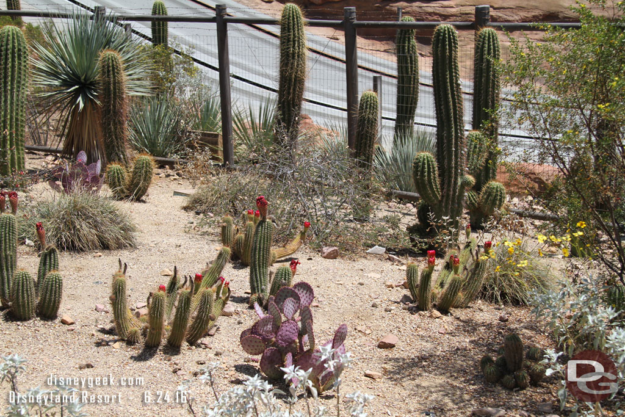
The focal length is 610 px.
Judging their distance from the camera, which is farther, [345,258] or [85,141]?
[85,141]

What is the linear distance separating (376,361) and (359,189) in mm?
3102

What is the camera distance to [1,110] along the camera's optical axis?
276 inches

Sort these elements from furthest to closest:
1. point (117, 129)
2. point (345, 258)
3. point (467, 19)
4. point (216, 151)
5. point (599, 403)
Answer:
point (467, 19), point (216, 151), point (117, 129), point (345, 258), point (599, 403)

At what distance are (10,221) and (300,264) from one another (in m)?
2.54

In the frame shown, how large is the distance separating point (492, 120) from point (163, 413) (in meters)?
5.03

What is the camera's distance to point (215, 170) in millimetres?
8453

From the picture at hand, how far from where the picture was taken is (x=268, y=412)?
2.48 metres

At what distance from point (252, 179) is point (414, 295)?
278 centimetres

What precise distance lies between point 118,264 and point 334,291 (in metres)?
1.94

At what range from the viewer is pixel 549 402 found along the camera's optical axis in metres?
3.51

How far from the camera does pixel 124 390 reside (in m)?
3.46

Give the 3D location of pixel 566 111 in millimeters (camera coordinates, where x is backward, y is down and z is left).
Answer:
(-4094, -649, -1695)

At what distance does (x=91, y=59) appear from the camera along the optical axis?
842 centimetres

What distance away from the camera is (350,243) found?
20.7 ft

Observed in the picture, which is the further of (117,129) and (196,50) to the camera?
(196,50)

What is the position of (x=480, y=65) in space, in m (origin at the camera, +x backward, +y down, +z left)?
(-7.30, -1.70, -2.00)

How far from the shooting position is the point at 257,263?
4656 millimetres

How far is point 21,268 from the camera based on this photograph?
4.29 meters

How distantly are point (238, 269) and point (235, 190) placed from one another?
5.32ft

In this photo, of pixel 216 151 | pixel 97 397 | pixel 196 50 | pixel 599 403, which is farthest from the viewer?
pixel 196 50

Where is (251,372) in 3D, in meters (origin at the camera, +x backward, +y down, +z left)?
(-3.79, 1.01, 0.38)
